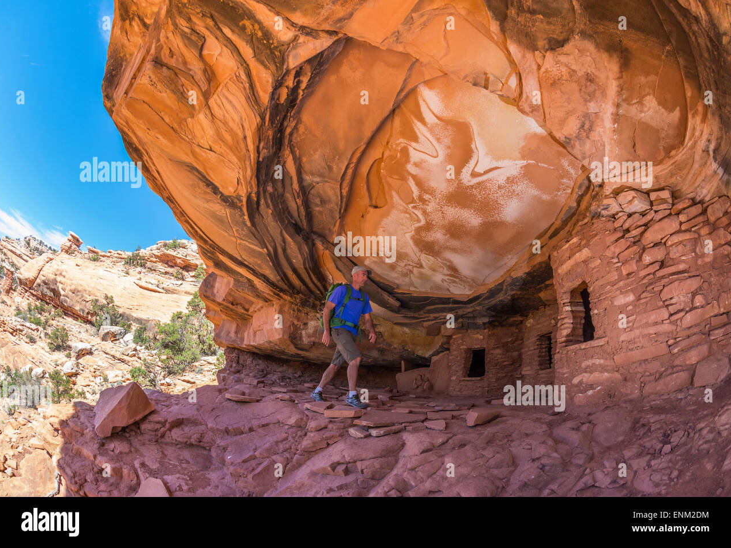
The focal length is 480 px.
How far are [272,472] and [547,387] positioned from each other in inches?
107

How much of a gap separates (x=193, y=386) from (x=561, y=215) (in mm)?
12288

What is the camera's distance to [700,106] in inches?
125

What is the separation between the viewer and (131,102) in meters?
4.22

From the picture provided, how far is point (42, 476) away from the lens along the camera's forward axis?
365cm

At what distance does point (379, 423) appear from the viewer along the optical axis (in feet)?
12.6

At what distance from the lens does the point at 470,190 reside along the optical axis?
16.3ft

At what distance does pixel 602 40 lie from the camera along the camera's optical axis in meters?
3.19

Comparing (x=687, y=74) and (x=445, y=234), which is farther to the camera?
(x=445, y=234)

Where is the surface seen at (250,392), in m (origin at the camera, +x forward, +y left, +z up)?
(5.05, 1.20, -1.24)

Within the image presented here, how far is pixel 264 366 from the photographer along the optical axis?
896 cm

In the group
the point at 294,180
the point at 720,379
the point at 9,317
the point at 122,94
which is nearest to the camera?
the point at 720,379

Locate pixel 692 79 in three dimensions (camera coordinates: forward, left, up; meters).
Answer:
(3.14, -2.12, 1.26)

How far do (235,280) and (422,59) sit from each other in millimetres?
4739

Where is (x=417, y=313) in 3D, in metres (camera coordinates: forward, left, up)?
(7.18, -0.77, -0.58)

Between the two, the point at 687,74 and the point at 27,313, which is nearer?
the point at 687,74

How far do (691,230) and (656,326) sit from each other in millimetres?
696

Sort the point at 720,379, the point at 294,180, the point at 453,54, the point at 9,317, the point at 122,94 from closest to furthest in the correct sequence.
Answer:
1. the point at 720,379
2. the point at 453,54
3. the point at 122,94
4. the point at 294,180
5. the point at 9,317

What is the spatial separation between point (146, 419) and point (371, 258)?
3.21 m

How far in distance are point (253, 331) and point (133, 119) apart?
14.8 ft

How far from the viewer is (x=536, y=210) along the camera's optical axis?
495 centimetres

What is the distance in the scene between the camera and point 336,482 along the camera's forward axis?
3.06m

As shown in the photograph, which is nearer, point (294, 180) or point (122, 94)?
point (122, 94)
